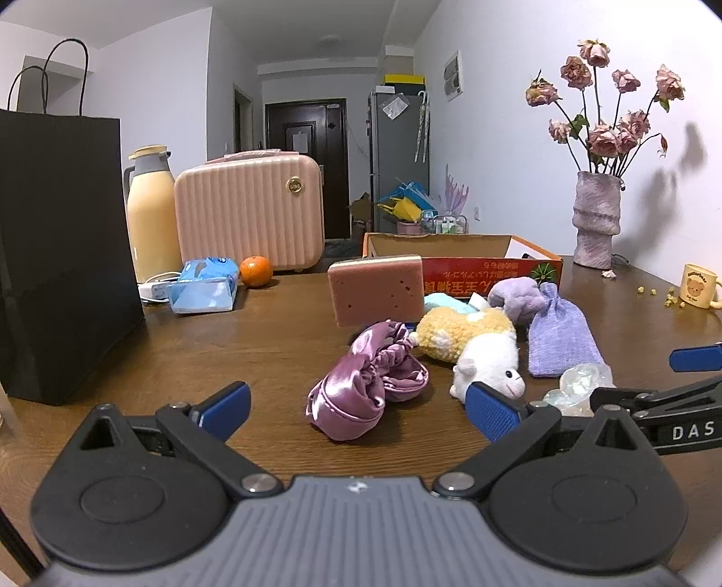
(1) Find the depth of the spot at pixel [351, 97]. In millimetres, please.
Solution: Around 4246 mm
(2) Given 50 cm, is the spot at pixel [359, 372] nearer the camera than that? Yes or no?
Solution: Yes
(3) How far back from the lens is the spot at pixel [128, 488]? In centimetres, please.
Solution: Around 4.7 cm
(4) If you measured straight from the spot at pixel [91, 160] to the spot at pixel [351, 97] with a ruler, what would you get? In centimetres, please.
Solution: Around 481.8 cm
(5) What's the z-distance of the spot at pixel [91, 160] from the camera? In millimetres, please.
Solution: Around 310 mm
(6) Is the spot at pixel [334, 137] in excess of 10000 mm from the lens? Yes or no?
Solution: No
